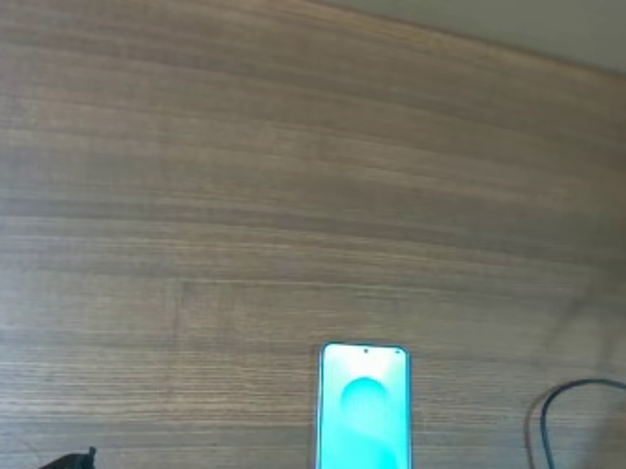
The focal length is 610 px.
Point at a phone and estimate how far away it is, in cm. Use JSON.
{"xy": [365, 393], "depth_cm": 46.2}
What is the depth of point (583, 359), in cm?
54.9
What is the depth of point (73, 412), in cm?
39.8
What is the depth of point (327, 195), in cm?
51.2
